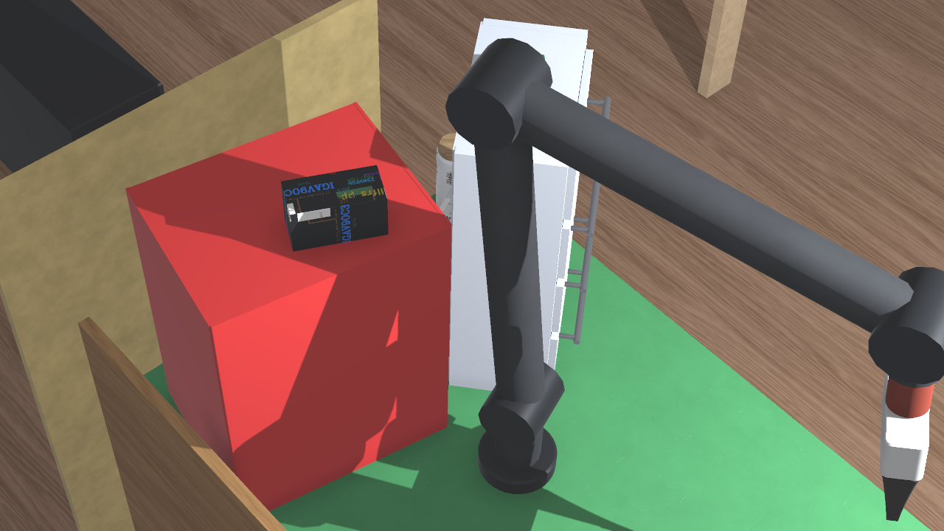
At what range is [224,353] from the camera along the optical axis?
6.543 feet

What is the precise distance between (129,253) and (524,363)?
3.126ft

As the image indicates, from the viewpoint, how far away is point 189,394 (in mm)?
2289

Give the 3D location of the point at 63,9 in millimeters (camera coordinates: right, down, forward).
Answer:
(-1022, -640, 3781)

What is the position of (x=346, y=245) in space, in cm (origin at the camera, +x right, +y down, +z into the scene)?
(-16.9, -2.6, 204.0)

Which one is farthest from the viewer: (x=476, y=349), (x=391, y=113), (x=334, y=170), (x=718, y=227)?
(x=391, y=113)

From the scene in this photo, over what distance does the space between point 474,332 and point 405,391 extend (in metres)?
0.157

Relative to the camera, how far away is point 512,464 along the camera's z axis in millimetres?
2333

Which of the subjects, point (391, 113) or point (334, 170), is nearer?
point (334, 170)

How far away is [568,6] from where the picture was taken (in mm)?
4599

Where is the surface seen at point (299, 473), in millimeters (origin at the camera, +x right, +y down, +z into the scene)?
(-261, 315, 2291)

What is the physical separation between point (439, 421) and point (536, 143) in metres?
0.724

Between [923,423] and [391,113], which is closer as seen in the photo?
[923,423]

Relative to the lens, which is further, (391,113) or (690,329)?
(391,113)

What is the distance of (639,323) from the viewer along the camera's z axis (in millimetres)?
2580

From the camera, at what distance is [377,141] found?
2.172 meters

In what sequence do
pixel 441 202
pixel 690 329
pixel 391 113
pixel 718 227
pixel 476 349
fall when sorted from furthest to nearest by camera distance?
pixel 391 113, pixel 690 329, pixel 441 202, pixel 476 349, pixel 718 227

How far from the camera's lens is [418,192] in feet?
6.918

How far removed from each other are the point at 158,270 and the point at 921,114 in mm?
2835

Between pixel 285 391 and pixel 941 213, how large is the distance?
2491mm

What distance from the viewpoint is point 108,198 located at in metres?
2.644

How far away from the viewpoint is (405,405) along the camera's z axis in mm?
2319

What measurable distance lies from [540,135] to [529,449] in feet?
2.192
